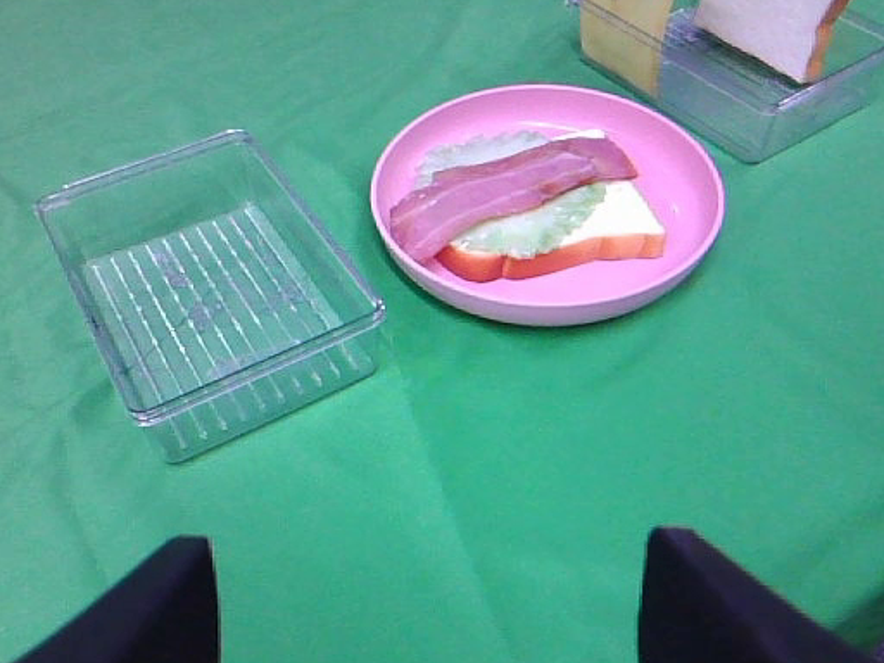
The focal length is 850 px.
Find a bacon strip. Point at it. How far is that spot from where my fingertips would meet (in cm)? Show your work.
Where the fingertips would meet: pixel (424, 591), depth ≈ 12.1 cm
Bacon strip: pixel (465, 197), depth ≈ 51.0 cm
Forward = object depth - fingertip depth = 51.0 - 12.1 = 38.9 cm
Right of the fingertips ≈ 2.4 cm
Down from the fingertips ≈ -13.4 cm
Distance = sqrt(forward^2 + right^2 + down^2) = sqrt(38.9^2 + 2.4^2 + (-13.4)^2) = 41.2 cm
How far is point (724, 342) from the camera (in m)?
0.470
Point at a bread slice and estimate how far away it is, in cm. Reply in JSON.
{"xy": [782, 30], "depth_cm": 61.6}
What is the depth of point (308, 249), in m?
0.502
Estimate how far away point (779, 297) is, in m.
0.491
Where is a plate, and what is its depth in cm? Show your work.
Pixel: (679, 182)
Edge pixels: (372, 205), (724, 205)
Size in the image = 724 - 372 = 352 px
Actual size ≈ 20.7 cm
Distance = focal length * actual size / size in the image = 850 * 20.7 / 352 = 50.0 cm
